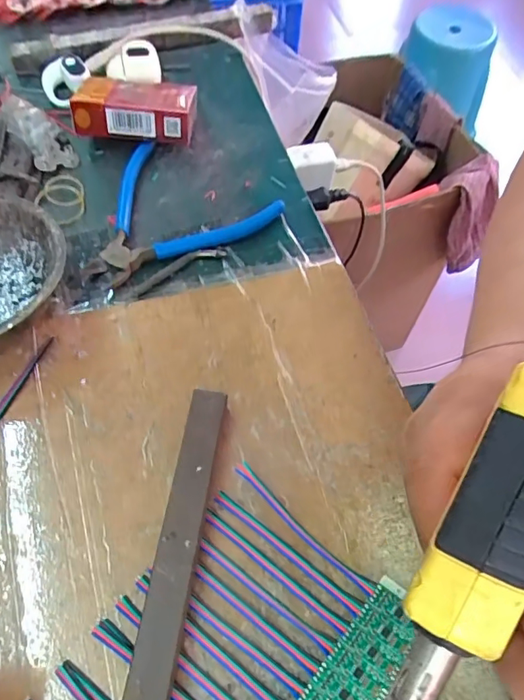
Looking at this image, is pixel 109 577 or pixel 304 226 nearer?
pixel 109 577

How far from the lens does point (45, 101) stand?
0.469m

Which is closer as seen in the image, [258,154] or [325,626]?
[325,626]

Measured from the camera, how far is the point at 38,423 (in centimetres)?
27.6

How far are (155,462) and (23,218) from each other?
186mm

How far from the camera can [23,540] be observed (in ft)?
0.766

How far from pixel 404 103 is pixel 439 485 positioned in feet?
3.580

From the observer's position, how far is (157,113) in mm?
409

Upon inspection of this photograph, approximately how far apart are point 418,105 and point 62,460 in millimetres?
1084

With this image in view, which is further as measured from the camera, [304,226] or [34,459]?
[304,226]

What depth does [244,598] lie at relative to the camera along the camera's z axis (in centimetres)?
22.7

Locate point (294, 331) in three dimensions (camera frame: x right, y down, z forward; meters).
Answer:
(0.020, -0.006, 0.337)

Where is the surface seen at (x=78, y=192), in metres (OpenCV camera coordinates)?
(-0.143, -0.111, 0.403)

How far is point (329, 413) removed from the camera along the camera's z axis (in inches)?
11.78

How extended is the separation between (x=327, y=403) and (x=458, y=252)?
79.4 cm

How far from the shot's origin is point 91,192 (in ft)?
1.353

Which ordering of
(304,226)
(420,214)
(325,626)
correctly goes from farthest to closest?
(420,214) > (304,226) > (325,626)

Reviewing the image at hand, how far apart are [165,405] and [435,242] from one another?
2.809 ft

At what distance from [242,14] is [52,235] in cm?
33.4

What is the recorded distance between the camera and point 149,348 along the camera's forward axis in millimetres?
315

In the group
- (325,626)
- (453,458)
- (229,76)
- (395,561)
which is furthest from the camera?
(229,76)

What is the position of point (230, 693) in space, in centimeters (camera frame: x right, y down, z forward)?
(-1.5, 16.3, 19.9)

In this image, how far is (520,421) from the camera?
136 mm
